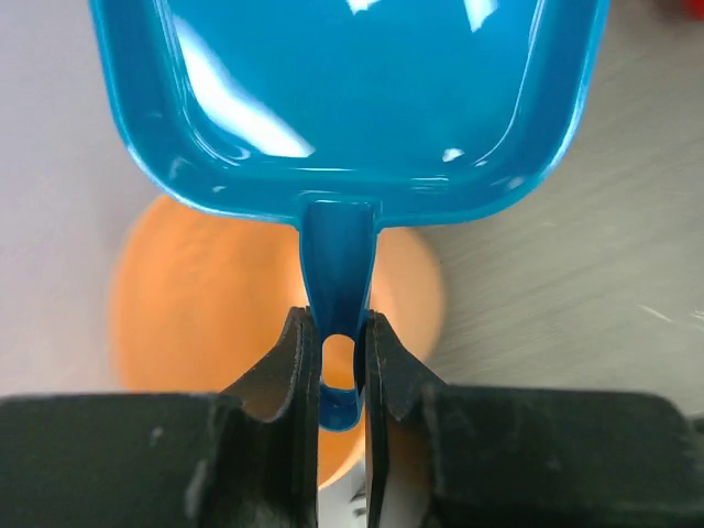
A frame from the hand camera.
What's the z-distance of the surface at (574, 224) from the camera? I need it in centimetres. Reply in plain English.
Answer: The camera is 43.1cm from the surface at (574, 224).
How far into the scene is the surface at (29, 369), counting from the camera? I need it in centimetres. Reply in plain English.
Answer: The depth is 55.3cm.
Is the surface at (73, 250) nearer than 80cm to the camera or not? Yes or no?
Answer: yes
